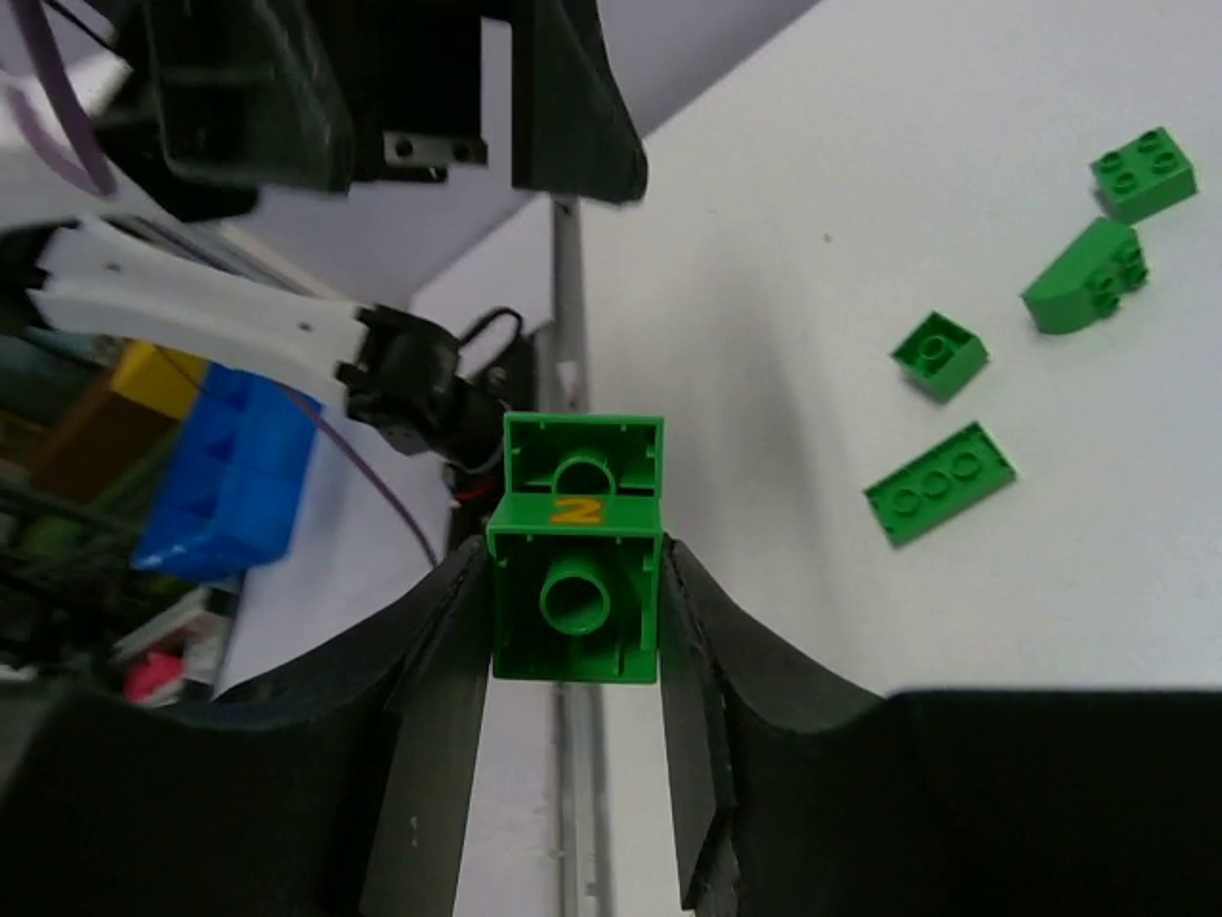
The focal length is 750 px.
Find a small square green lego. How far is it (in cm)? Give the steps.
Position in the image: (940, 354)
Endpoints: (915, 329), (966, 380)
Apparent span = √((966 - 915)² + (380 - 329)²) = 72 px
Physical span ≈ 3.7 cm
Distance from the camera = focal length · physical span / apparent span = 750 · 3.7 / 72 = 38.5 cm
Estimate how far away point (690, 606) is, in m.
0.106
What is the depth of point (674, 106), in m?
0.702
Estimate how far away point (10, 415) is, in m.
4.387
